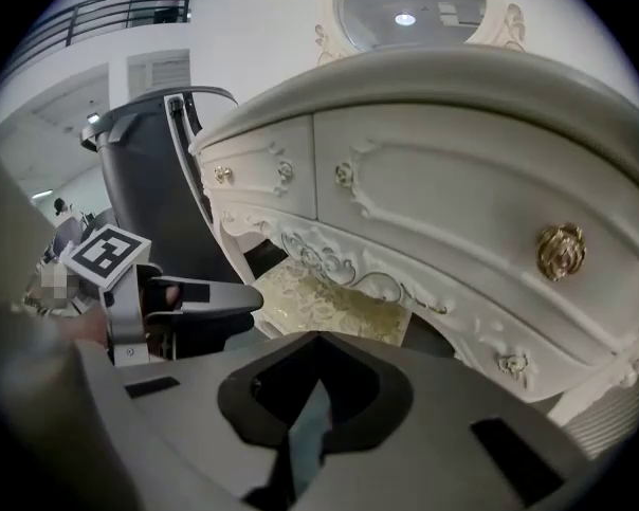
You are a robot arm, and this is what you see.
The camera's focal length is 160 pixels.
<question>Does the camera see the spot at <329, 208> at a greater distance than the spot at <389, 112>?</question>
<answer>yep</answer>
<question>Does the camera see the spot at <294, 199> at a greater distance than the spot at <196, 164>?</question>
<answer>nope</answer>
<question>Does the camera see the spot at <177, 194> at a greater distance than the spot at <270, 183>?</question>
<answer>yep</answer>
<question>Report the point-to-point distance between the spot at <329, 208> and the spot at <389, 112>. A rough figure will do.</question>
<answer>11cm</answer>
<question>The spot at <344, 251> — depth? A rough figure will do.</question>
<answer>18cm</answer>
